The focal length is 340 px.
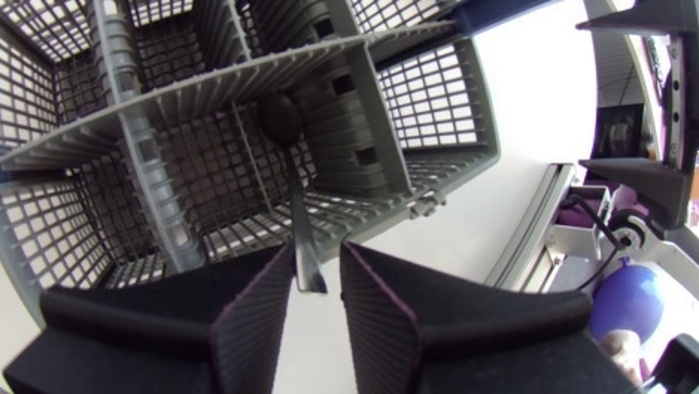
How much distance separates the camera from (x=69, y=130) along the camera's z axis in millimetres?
81

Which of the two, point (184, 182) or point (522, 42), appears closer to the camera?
point (184, 182)

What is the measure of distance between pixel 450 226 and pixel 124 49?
11.67 inches

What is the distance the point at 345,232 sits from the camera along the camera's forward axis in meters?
0.142

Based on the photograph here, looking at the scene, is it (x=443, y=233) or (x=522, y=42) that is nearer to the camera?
(x=443, y=233)

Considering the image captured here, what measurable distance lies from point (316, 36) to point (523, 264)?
12.33 inches

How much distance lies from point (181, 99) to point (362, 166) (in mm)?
94

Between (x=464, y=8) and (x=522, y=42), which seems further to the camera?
(x=522, y=42)

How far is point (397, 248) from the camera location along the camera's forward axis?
0.940 feet

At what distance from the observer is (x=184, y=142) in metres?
0.195

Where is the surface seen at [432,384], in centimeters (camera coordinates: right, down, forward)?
(1.1, 2.3, 3.7)

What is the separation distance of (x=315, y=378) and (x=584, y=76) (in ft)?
2.018

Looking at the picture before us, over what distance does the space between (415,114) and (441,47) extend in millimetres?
52

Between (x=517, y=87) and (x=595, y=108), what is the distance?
295 mm

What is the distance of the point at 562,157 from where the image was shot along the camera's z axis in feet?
1.392

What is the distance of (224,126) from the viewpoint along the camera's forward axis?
0.676 feet

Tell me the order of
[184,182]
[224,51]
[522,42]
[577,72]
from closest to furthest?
[224,51] → [184,182] → [522,42] → [577,72]

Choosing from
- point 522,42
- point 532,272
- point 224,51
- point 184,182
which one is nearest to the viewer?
point 224,51

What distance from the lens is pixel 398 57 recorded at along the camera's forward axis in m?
0.187

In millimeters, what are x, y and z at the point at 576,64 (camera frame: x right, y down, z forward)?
(397, -209, 453)

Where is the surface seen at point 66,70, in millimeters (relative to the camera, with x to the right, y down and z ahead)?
(-183, -77, 151)

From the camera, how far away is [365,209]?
0.511 feet

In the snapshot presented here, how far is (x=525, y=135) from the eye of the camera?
37.0 centimetres
